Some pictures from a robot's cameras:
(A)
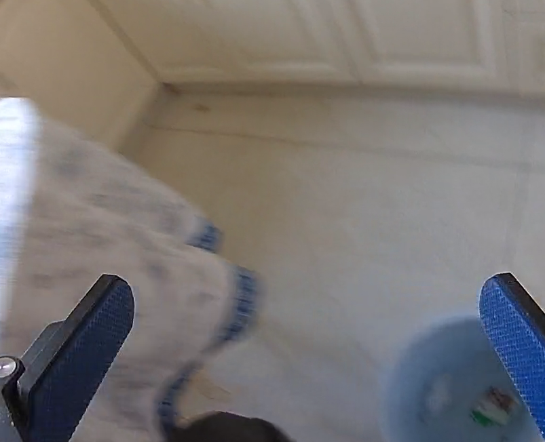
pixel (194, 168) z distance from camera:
49.6 inches
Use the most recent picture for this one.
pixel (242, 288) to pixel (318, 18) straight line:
27.9 inches
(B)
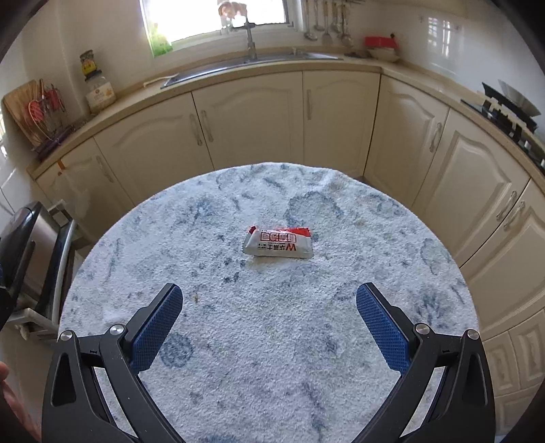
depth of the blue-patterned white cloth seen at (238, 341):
6.5 inches
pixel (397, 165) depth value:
34.3 inches
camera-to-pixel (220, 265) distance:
8.6 inches
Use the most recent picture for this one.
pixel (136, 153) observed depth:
26.0 inches
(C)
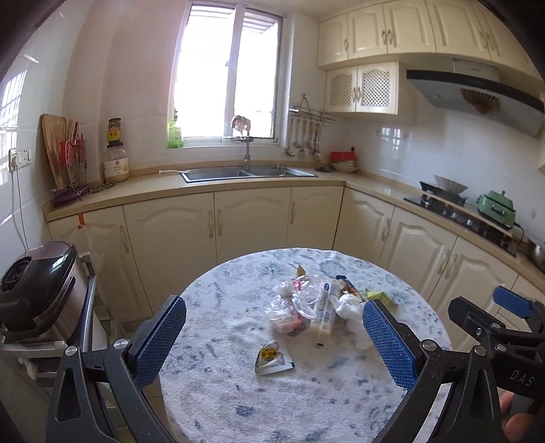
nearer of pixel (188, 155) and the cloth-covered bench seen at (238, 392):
the cloth-covered bench seen at (238, 392)
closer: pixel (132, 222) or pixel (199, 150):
pixel (132, 222)
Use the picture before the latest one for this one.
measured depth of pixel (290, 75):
24.9 inches
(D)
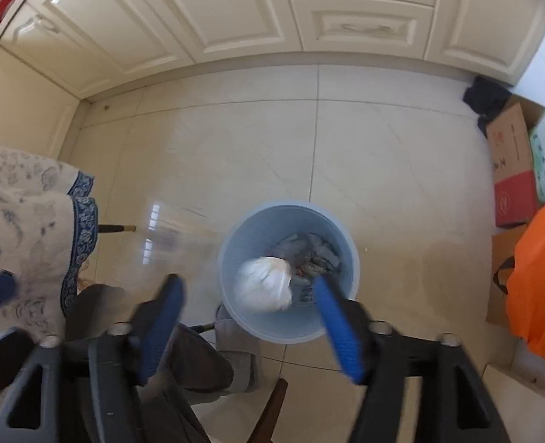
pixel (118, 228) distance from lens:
29.3 inches
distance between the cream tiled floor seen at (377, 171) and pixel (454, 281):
15.3 inches
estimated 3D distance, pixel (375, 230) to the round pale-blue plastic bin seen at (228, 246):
15.7 inches
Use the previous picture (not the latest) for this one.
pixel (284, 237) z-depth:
51.7 inches
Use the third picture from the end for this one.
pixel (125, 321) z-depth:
7.0 inches
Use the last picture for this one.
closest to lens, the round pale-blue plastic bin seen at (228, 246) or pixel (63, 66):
the round pale-blue plastic bin seen at (228, 246)
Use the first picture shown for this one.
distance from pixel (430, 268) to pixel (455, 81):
17.2 inches
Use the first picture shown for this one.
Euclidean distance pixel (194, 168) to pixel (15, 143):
36.8 inches
